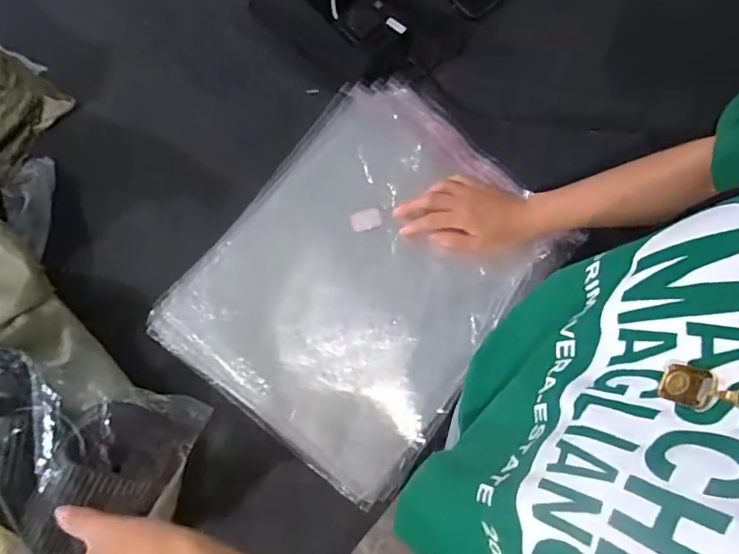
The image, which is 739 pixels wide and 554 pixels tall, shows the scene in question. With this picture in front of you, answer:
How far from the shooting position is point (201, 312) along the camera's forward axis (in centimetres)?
58.0

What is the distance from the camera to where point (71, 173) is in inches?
26.00

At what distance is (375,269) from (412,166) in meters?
0.135

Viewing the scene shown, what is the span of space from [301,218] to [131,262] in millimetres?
217

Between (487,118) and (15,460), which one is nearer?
(15,460)

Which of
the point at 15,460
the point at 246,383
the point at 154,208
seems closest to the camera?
the point at 15,460

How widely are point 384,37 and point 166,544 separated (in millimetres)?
602

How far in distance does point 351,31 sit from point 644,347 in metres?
0.554

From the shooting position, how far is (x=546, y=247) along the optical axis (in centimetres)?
60.3

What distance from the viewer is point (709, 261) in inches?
9.84

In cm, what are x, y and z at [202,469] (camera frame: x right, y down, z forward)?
(-18.0, 20.7, 56.8)

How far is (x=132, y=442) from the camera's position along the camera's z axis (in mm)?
502

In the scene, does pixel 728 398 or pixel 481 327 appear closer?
pixel 728 398

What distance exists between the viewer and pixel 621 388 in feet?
0.879

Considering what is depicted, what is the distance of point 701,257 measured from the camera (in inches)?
10.02

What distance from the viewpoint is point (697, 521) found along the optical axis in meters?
0.196

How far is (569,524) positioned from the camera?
0.238 metres

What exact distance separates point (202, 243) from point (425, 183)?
28.3 cm

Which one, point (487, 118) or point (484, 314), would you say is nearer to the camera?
point (484, 314)

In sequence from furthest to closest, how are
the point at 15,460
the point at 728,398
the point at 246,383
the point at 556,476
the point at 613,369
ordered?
the point at 246,383 → the point at 15,460 → the point at 613,369 → the point at 556,476 → the point at 728,398

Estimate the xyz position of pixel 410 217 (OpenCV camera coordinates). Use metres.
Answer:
(0.049, -0.072, 0.636)

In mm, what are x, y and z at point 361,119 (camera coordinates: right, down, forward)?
(-10, -190, 635)

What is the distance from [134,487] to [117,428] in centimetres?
6.0
